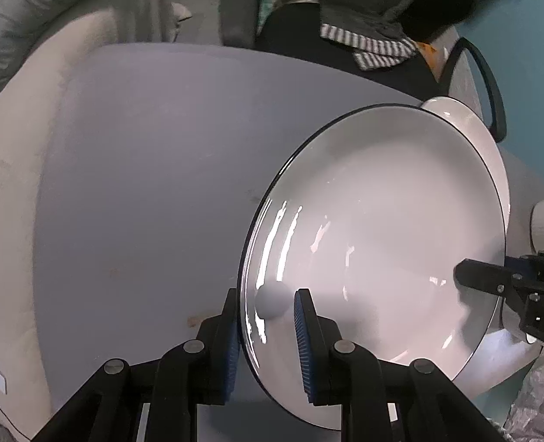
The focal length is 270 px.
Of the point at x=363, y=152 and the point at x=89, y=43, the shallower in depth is the point at x=363, y=152.
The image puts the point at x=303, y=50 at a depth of 458mm.
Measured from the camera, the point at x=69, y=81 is 168mm away.
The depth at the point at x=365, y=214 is 129mm.
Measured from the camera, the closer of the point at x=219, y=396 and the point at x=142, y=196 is the point at x=219, y=396.
